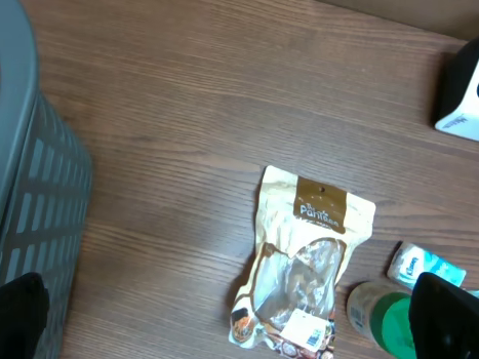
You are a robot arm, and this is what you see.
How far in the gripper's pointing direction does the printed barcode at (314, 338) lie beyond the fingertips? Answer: 7.6 in
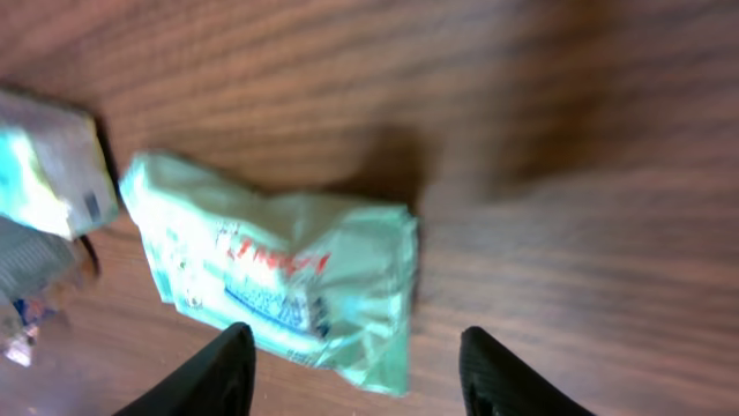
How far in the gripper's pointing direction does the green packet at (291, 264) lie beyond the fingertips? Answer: 0.7 in
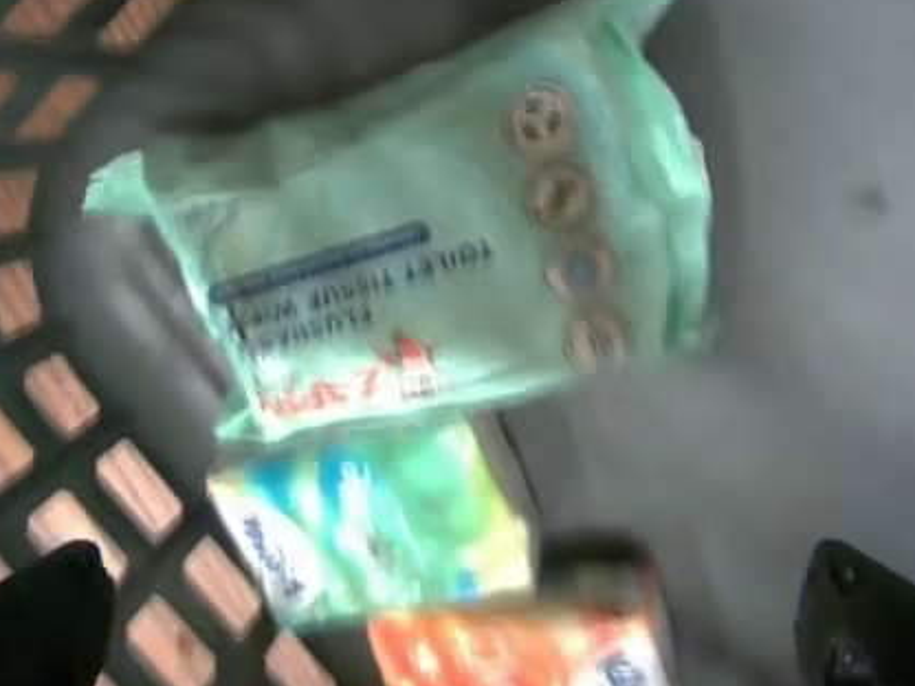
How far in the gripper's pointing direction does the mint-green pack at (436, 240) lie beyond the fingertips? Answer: 2.5 in
